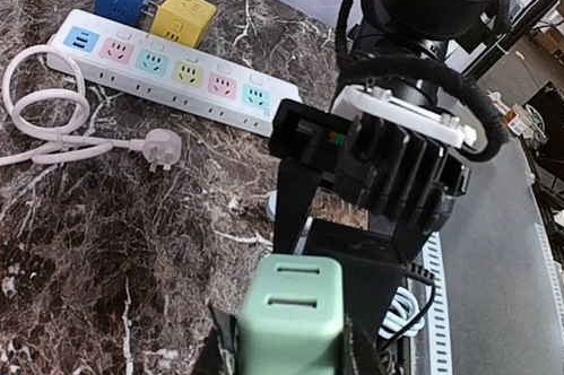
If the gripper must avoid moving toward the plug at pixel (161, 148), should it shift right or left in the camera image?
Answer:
right
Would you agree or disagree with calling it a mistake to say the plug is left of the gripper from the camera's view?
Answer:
disagree
